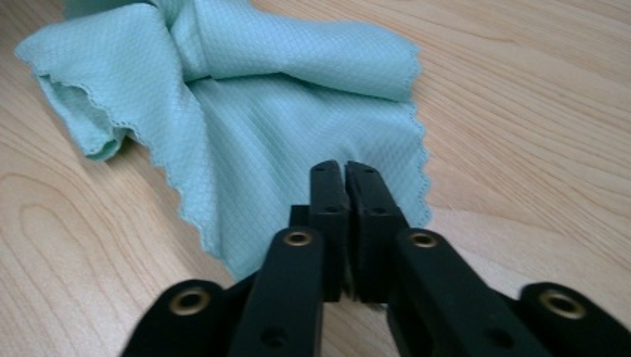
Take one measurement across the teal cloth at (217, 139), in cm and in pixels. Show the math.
Real span ≈ 14.3 cm
Edges: (75, 139), (420, 139)
Span in pixels = 420 − 75 = 345 px
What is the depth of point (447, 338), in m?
0.05
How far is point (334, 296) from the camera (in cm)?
8.0
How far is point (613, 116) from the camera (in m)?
0.15
